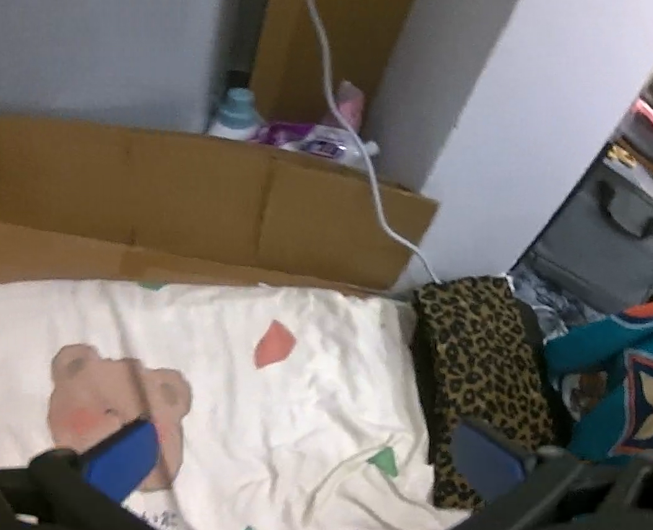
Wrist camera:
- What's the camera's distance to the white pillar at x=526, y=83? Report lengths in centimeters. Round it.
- 51 centimeters
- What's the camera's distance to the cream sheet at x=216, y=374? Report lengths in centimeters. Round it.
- 60 centimeters
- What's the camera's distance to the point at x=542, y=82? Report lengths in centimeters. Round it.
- 51 centimeters
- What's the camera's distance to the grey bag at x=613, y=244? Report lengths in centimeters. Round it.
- 87 centimeters
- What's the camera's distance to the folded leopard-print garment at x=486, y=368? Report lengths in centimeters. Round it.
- 63 centimeters
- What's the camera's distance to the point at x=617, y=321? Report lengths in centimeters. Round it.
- 58 centimeters
